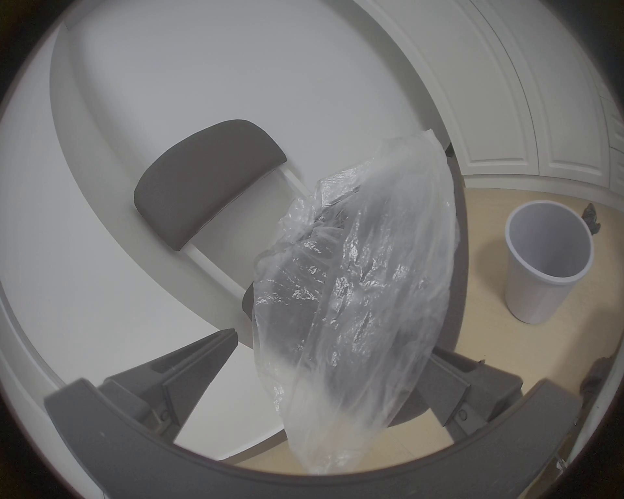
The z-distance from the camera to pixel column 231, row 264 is 47.8 cm.
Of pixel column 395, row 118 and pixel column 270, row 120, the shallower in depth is pixel column 270, row 120.
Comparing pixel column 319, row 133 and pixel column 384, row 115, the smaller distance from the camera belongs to pixel column 319, row 133.
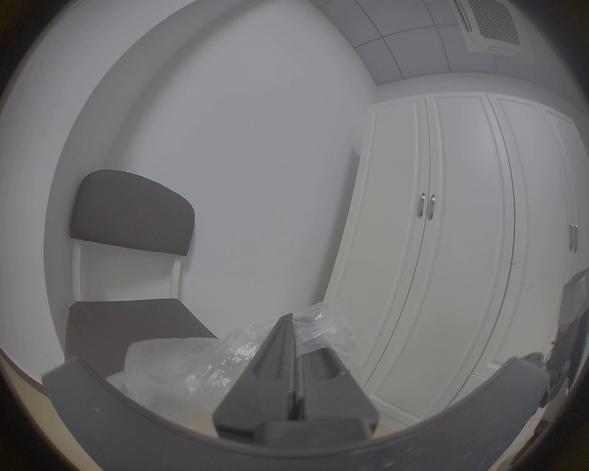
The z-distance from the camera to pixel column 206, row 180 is 53.9 cm.
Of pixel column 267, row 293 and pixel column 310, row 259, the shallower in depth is pixel column 267, row 293.
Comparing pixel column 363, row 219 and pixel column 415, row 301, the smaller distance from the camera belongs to pixel column 415, row 301.
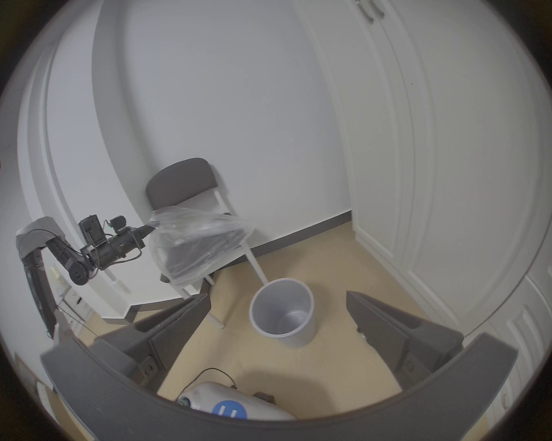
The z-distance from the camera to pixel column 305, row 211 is 101.5 cm.
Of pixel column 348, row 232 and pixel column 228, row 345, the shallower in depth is pixel column 228, row 345.
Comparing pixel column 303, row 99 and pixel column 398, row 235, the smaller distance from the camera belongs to pixel column 398, row 235.
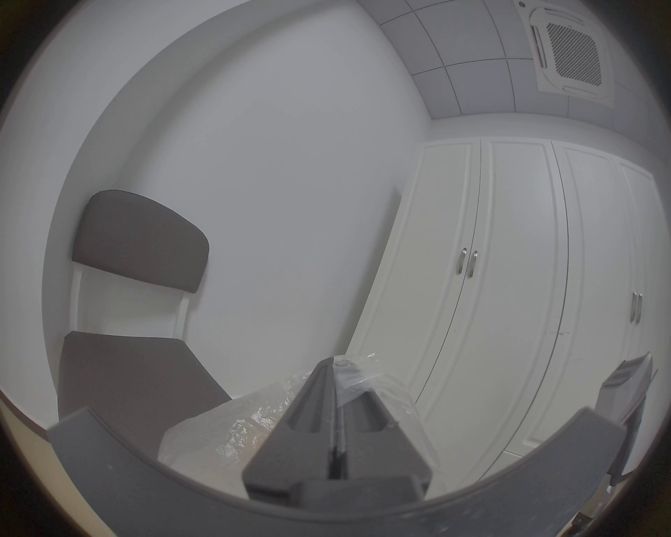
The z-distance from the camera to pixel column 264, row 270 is 69.7 cm.
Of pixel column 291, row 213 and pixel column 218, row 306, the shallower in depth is pixel column 218, row 306.
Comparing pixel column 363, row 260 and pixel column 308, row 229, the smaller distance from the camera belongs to pixel column 308, row 229.
